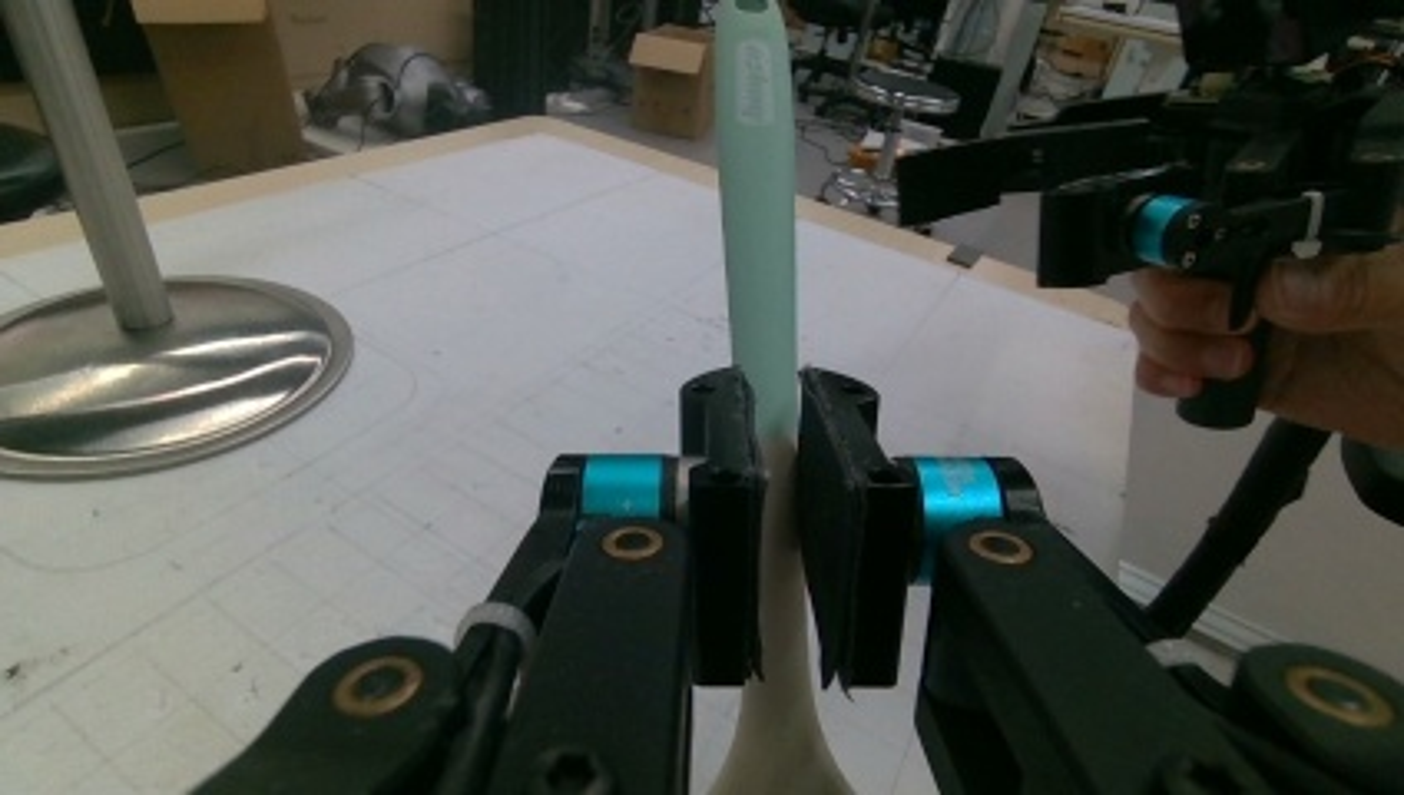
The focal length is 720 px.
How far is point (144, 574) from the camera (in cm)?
21.6
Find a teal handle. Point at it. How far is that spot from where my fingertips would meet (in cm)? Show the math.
Where the fingertips would meet: at (763, 445), depth ≈ 11.4 cm
Teal handle: at (753, 48), depth ≈ 13.0 cm
Ahead = object depth − fingertip depth = 13.0 − 11.4 = 1.6 cm
Right of the fingertips ≈ 0.0 cm
Down from the fingertips ≈ -7.1 cm
Straight-line distance = √(ahead² + right² + down²) = √(1.6² + 0.0² + (-7.1)²) = 7.3 cm
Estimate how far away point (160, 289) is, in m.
0.287
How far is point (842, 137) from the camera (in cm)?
320.6
